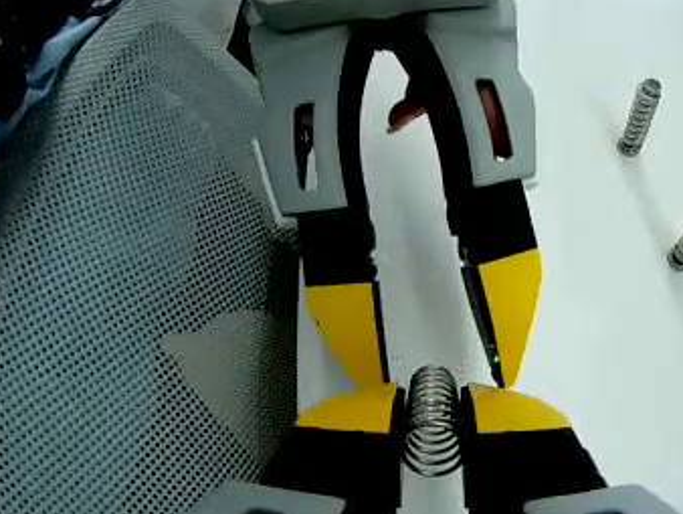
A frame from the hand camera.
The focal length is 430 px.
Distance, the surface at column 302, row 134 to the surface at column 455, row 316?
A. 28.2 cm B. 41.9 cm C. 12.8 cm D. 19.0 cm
C
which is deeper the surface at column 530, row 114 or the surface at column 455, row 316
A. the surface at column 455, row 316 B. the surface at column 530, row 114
A
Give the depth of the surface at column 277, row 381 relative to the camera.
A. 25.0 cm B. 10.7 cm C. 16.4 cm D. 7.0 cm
A
